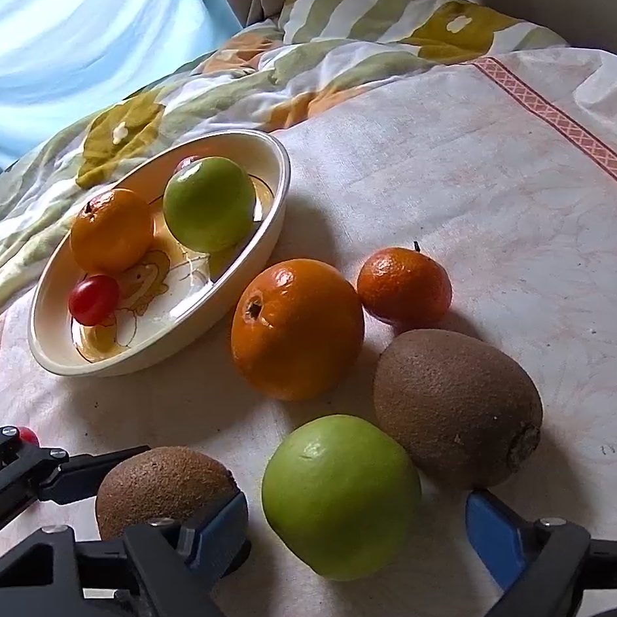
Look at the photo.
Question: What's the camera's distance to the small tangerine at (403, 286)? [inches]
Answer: roughly 7.5 in

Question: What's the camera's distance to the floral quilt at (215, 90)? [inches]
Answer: roughly 29.4 in

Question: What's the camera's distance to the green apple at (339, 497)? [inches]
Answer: roughly 4.8 in

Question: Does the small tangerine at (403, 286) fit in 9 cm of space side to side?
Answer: yes

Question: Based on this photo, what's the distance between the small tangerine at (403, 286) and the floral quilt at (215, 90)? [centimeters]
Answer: roughly 78.8 cm

